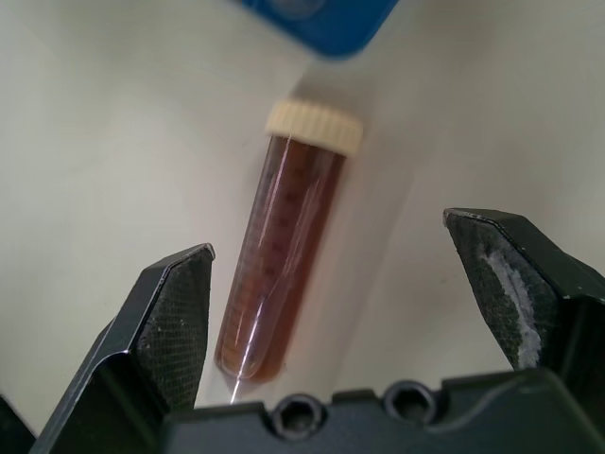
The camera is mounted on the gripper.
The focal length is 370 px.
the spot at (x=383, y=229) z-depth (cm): 13.7
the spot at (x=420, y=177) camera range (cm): 13.3
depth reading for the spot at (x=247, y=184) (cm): 15.3
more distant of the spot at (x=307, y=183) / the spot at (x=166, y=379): spot at (x=307, y=183)
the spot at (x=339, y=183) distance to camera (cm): 14.0
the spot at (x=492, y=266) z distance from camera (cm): 7.9
